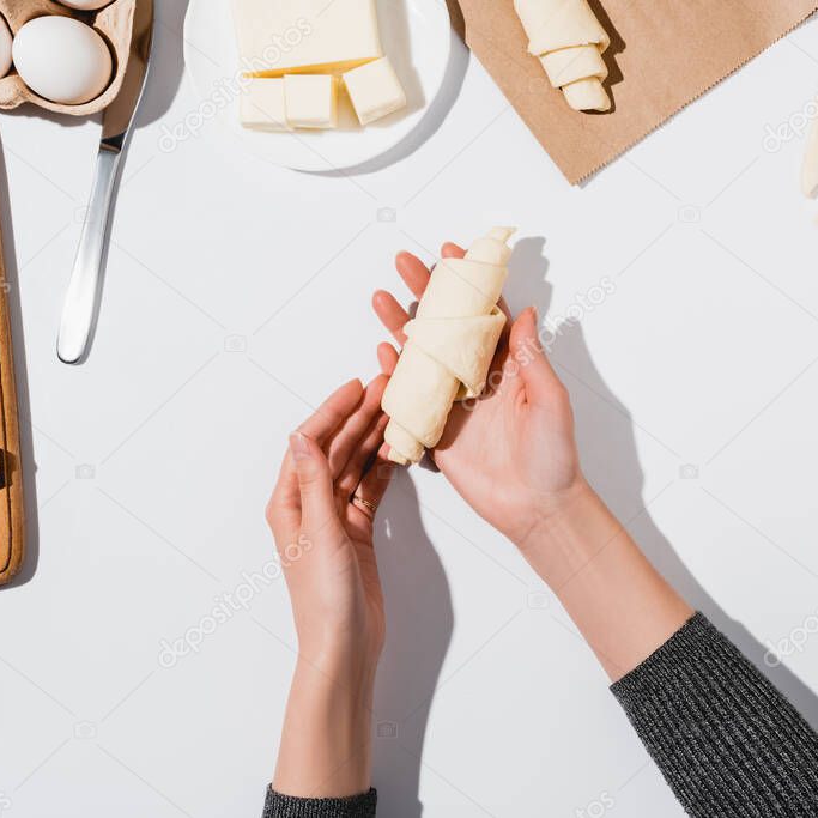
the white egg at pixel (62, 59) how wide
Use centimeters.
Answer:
4.5 centimeters
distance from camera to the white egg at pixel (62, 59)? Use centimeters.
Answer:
54.7 centimeters
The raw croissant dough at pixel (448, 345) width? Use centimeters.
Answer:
4.9 centimeters
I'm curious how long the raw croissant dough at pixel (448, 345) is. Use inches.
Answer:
5.4 inches
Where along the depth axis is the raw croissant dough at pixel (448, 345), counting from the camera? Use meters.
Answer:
0.539 meters
